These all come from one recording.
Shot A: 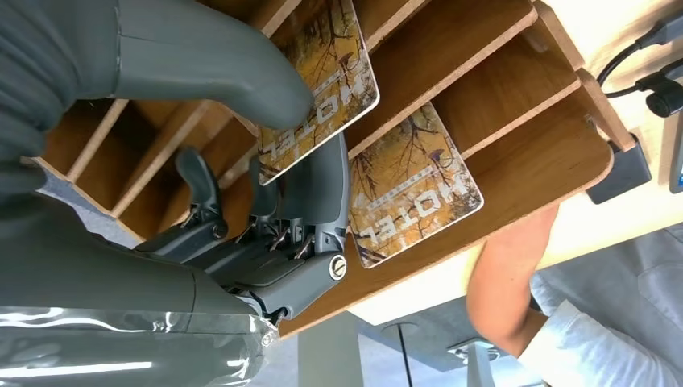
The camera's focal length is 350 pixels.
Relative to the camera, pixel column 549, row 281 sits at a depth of 56.8 centimeters.
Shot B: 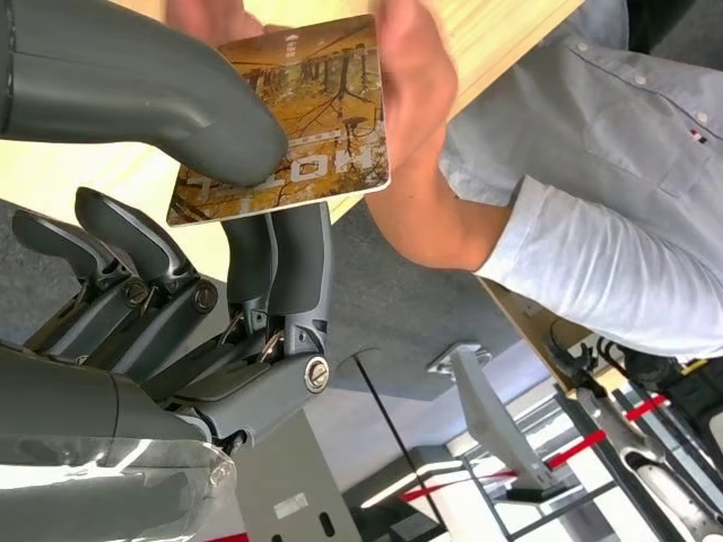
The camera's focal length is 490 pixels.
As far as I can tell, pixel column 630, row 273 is 45.2 centimeters from the camera.
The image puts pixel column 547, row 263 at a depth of 44.5 centimeters.
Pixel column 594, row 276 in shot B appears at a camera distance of 44.9 centimeters.
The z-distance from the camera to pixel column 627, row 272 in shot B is 45.1 centimeters.
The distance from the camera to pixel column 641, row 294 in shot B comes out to 45.5 centimeters.
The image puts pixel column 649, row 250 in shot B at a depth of 46.0 centimeters.
